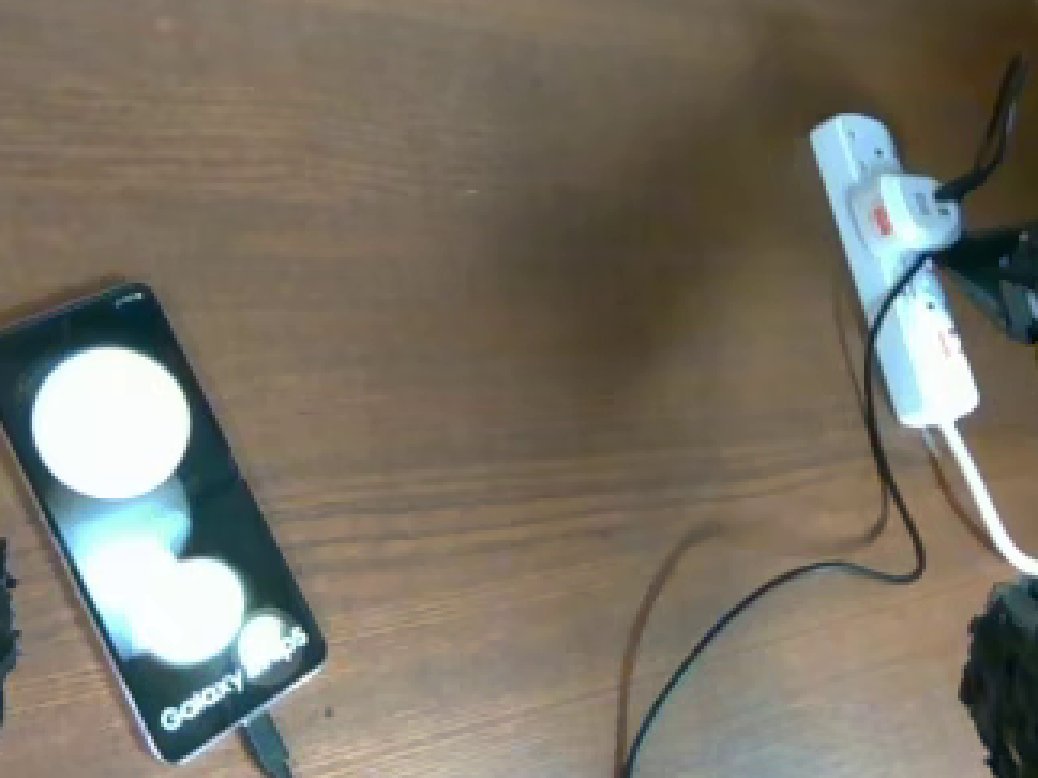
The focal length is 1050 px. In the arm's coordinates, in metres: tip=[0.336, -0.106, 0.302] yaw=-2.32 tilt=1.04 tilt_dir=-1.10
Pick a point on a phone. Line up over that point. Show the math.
Phone: pixel (194, 596)
Where the gripper would land: (3, 745)
Gap right in the picture ≈ 0.054 m
Gap up in the picture ≈ 0.051 m
Picture right, in the arm's axes = (cos(yaw), sin(yaw)) = (cos(-2.32), sin(-2.32)) = (-0.681, -0.732)
Picture up, in the arm's axes = (-sin(yaw), cos(yaw)) = (0.732, -0.681)
Move = gap right × picture right + gap up × picture up = 0.054 × (-0.681, -0.732) + 0.051 × (0.732, -0.681) = (0.001, -0.074) m
Target = tip + move = (0.336, -0.106) + (0.001, -0.074) = (0.337, -0.180) m
Distance to move = √(0.001² + (-0.074)²) = 0.074 m
Already lined up (within 0.02 m)? 0.074 ≥ 0.02, so no
